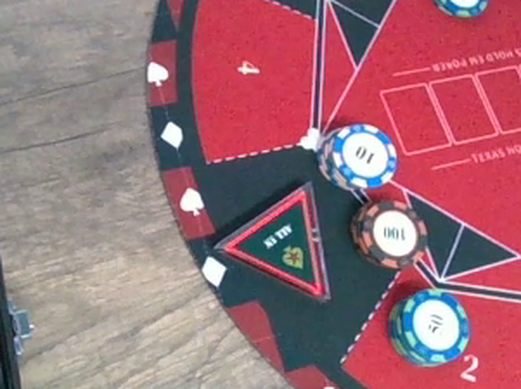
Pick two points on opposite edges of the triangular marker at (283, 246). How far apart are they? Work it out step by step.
Physical span: about 5.3 cm
Edges: (230, 256), (319, 241)
Span in the image = sqrt((319 - 230)^2 + (256 - 241)^2) = 90 px
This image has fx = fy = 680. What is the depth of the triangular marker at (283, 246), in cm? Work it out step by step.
Distance from the camera = focal length * physical span / span in the image = 680 * 5.3 / 90 = 40.0 cm
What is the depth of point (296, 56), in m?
0.44
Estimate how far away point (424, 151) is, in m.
0.43
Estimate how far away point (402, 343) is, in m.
0.37
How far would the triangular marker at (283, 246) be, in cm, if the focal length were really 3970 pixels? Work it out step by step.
Distance from the camera = focal length * physical span / span in the image = 3970 * 5.3 / 90 = 233.8 cm
